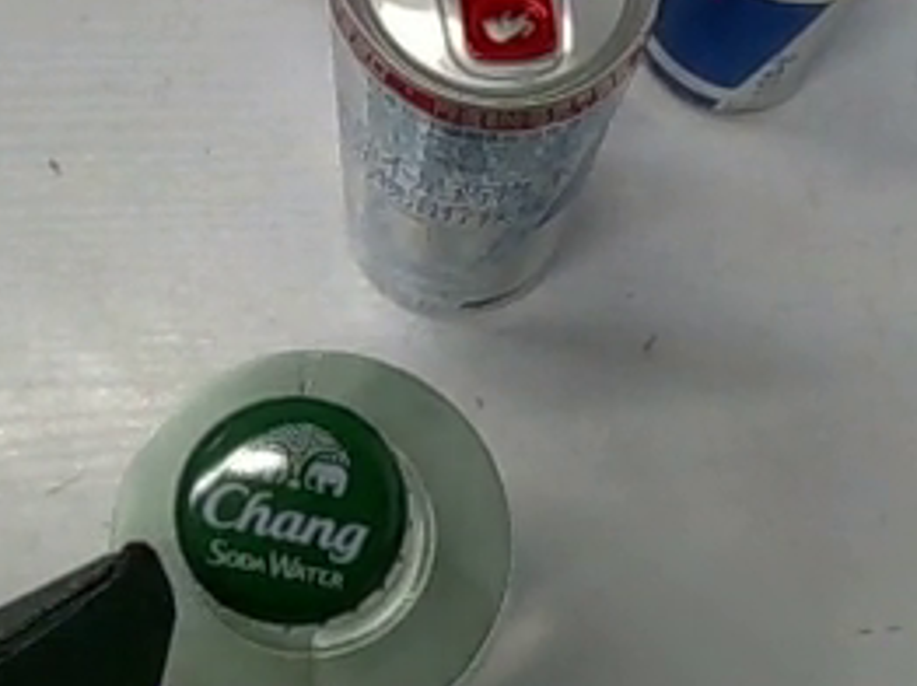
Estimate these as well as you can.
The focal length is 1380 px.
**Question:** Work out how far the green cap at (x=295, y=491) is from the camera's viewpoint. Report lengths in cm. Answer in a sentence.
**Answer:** From the viewpoint of this photo, the green cap at (x=295, y=491) is 15.7 cm away.

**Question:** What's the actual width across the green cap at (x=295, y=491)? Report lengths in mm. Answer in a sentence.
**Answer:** The green cap at (x=295, y=491) has a width of 26 mm.

